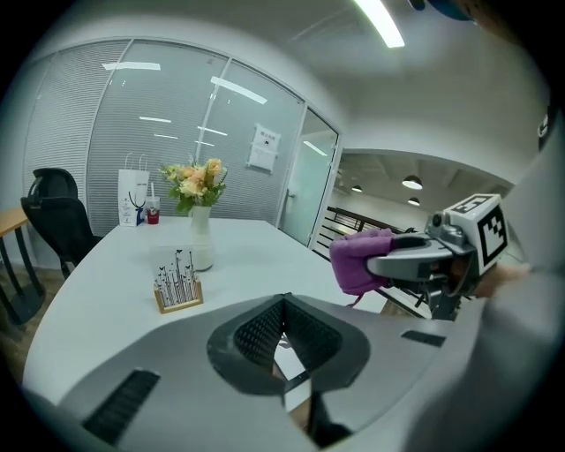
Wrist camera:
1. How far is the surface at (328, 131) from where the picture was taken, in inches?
74.3 inches
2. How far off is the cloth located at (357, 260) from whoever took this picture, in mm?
142 millimeters
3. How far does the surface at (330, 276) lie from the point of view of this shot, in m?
0.490 meters
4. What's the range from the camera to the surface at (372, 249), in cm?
12.7 centimeters
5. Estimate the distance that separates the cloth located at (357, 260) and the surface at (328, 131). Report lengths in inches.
98.4 inches
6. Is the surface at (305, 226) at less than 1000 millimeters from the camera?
no
